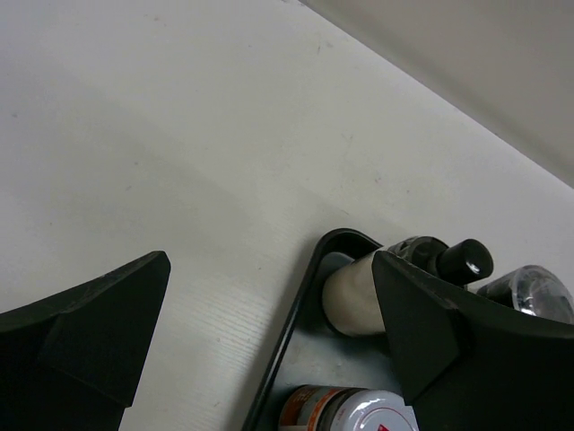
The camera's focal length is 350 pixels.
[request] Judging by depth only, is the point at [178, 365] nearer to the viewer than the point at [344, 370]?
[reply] Yes.
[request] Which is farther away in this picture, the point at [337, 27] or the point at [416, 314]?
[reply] point at [337, 27]
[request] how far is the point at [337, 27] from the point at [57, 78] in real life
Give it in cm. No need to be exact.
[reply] 37
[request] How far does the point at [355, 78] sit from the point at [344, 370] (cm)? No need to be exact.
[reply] 36
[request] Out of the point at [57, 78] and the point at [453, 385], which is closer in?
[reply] point at [453, 385]
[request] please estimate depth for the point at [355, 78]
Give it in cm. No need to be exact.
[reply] 46
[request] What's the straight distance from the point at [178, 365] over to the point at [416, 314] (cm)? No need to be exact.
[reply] 21
